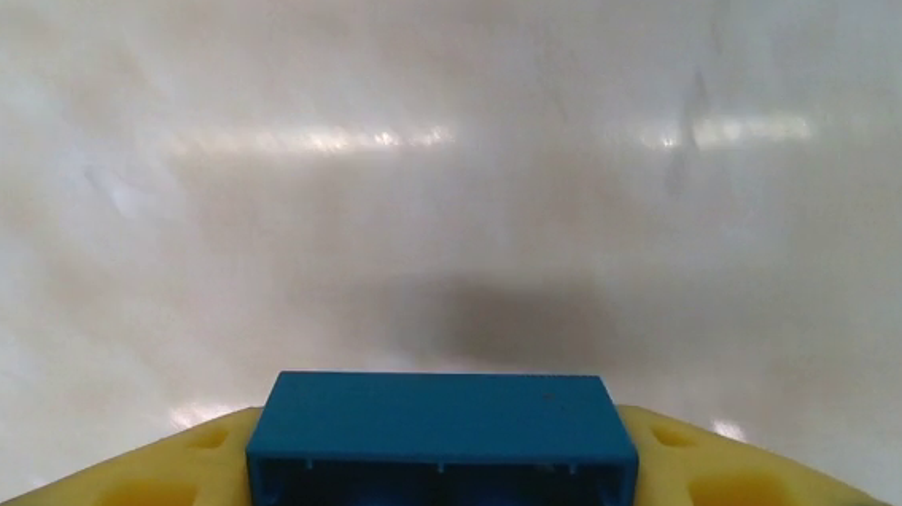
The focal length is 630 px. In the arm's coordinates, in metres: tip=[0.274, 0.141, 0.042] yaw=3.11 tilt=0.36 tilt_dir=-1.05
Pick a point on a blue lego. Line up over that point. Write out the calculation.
Blue lego: at (392, 479)
Spot straight below the gripper: (419, 445)
Gap right in the image ≈ 0.001 m
Gap up in the image ≈ 0.008 m (measured parallel to the ground, though from here the point appears below the landing spot)
Image right, in the arm's axes = (cos(yaw), sin(yaw)) = (cos(3.11), sin(3.11)) = (-1.000, 0.032)
Image up, in the arm's axes = (-sin(yaw), cos(yaw)) = (-0.032, -1.000)
Move = gap right × image right + gap up × image up = 0.001 × (-1.000, 0.032) + 0.008 × (-0.032, -1.000) = (-0.001, -0.008) m
Goal = tip + move = (0.274, 0.141) + (-0.001, -0.008) = (0.273, 0.133) m
Length of the move = √((-0.001)² + (-0.008)²) = 0.008 m
Lined up already (within 0.02 m)? 0.008 < 0.02, so yes
